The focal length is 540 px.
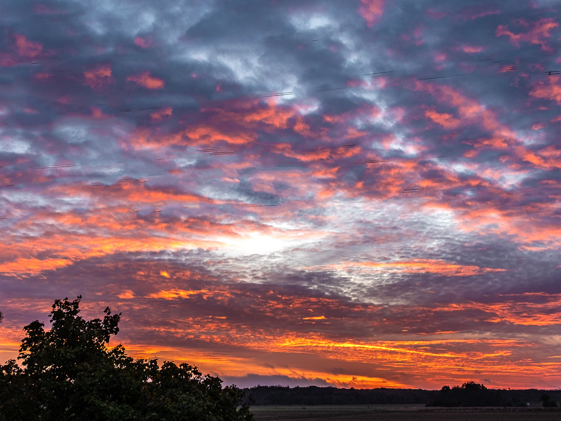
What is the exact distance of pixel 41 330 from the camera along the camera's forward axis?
935 inches

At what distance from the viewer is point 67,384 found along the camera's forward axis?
62.6 ft

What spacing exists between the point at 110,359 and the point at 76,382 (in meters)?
2.18

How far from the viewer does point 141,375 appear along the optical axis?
64.2ft

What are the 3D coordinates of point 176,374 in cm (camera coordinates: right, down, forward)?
(-397, 615, 2032)

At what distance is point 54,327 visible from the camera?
23.6m

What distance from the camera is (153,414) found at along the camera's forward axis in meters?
16.4

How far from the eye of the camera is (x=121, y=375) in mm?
18411

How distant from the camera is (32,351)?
874 inches

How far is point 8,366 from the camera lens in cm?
2153

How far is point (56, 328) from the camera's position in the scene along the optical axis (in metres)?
23.5

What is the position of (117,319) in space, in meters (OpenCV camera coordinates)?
(-7.50, 4.98, 24.37)

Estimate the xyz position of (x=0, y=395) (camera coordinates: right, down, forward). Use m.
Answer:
(-10.72, 7.09, 20.07)
